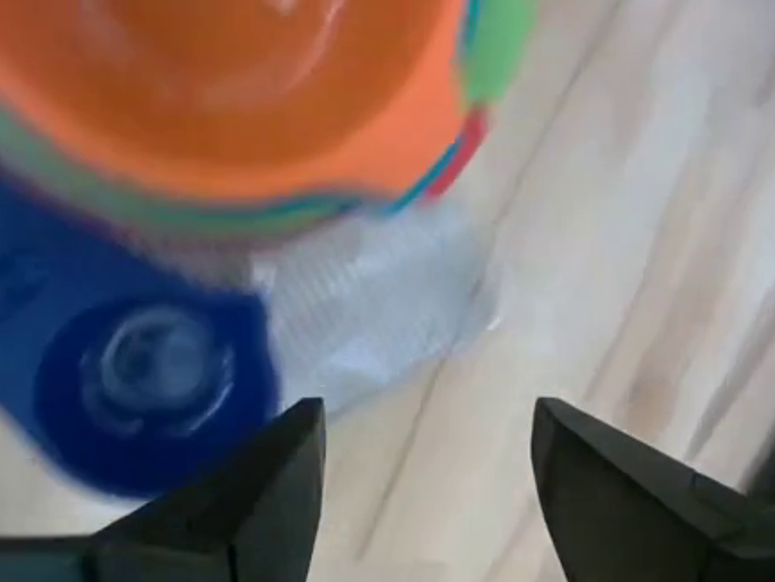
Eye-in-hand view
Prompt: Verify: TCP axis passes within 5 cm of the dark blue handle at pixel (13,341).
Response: no

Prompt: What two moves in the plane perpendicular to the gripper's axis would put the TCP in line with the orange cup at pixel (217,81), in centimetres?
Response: left by 4.7 cm; up by 6.2 cm

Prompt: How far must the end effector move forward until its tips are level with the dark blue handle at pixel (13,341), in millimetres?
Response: 30 mm

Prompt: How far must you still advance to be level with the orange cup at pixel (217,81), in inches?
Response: 1.8 in

